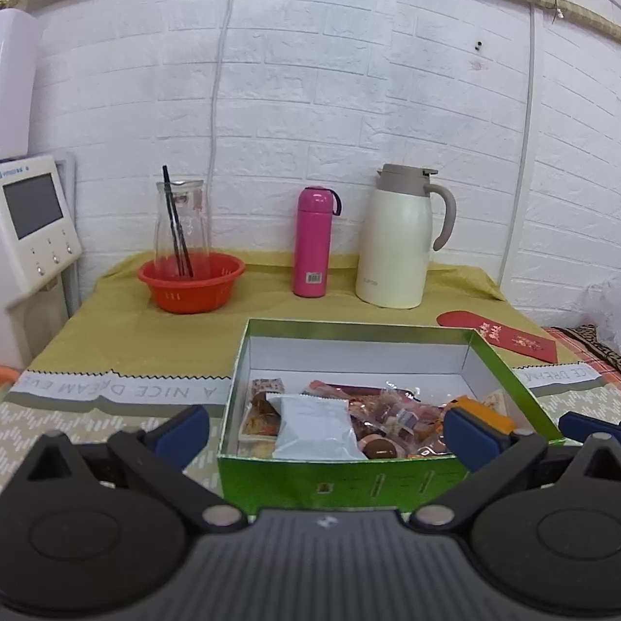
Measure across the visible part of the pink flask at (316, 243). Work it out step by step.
Physical size ≈ 20.0 cm
Opposite edges: (313, 297), (320, 187)
Apparent size = √((320 - 313)² + (297 - 187)²) = 110 px
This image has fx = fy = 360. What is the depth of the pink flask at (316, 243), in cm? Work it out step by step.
Distance = focal length · physical size / apparent size = 360 · 20.0 / 110 = 65.5 cm
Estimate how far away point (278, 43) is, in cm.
52.2
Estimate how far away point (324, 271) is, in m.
0.660
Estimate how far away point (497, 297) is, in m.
0.764
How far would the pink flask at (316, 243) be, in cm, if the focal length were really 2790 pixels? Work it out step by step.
Distance = focal length · physical size / apparent size = 2790 · 20.0 / 110 = 507.3 cm
